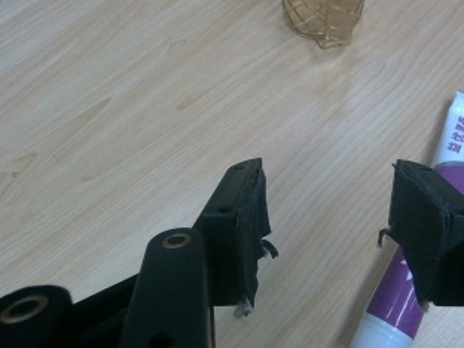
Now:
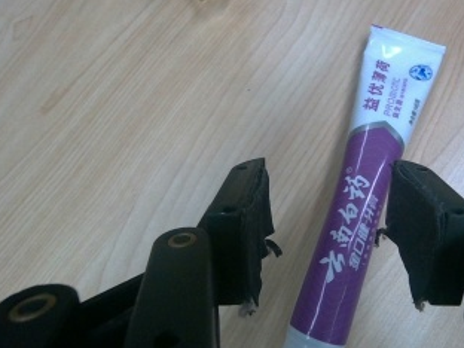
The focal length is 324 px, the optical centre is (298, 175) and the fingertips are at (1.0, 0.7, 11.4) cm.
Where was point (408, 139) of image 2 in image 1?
out of view
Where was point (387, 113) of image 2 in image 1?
out of view
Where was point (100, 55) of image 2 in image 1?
[232, 75]
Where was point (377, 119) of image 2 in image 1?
[458, 159]
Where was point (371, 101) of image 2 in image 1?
[454, 145]
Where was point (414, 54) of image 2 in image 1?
out of view
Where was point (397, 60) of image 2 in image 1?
out of view
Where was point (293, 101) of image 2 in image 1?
[384, 136]
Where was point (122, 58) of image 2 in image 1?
[249, 80]
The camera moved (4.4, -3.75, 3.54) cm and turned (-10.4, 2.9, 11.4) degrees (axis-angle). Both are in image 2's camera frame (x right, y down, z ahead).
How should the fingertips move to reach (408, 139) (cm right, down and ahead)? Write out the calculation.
In image 1: out of view, so can't triangulate
Depth ≈ 17.3 cm
Right of the camera = (x - centre x) × depth / focal length = (408 - 298) × 17.3 / 324 = 5.9 cm
Down from the camera = (y - centre y) × depth / focal length = (139 - 175) × 17.3 / 324 = -1.9 cm
Offset = (right, down, depth) - fingertips = (5.9, -1.9, 17.3) - (1.0, 0.7, 11.4) = (4.9, -2.6, 5.9) cm
Between the fingers? no
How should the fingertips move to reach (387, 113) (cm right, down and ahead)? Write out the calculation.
In image 1: out of view, so can't triangulate
Depth ≈ 17.2 cm
Right of the camera = (x - centre x) × depth / focal length = (387 - 298) × 17.2 / 324 = 4.7 cm
Down from the camera = (y - centre y) × depth / focal length = (113 - 175) × 17.2 / 324 = -3.3 cm
Offset = (right, down, depth) - fingertips = (4.7, -3.3, 17.2) - (1.0, 0.7, 11.4) = (3.7, -4.0, 5.8) cm
Between the fingers? no
